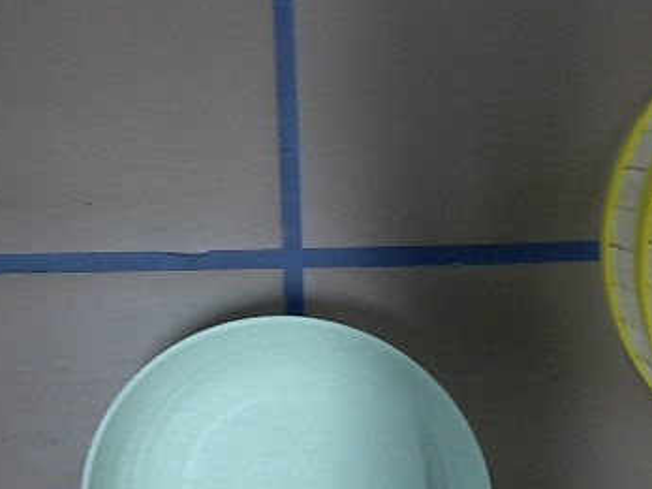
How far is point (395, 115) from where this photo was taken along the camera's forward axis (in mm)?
419

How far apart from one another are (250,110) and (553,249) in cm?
16.2

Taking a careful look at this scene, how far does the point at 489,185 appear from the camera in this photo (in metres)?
0.419

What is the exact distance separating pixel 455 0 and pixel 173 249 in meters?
0.182

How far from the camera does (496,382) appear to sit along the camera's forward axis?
1.411ft

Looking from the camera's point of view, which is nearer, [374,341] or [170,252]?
[374,341]

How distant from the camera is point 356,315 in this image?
432mm

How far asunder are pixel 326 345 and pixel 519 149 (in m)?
0.133

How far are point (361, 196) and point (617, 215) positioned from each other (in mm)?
120

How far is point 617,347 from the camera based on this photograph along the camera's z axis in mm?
425

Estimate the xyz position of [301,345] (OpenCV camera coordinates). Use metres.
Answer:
(-0.012, 0.049, 0.424)

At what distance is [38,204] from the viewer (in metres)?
0.437

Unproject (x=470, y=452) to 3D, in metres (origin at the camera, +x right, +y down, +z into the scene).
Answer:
(0.069, 0.099, 0.412)

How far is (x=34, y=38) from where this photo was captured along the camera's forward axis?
42.7cm

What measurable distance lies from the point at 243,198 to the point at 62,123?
0.096 metres

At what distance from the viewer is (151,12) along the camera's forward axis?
0.421 meters

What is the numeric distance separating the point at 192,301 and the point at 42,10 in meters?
0.159

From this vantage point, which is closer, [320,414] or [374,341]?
[374,341]

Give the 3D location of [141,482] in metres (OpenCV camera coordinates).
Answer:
(-0.093, 0.120, 0.440)

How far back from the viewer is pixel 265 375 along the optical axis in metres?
0.435
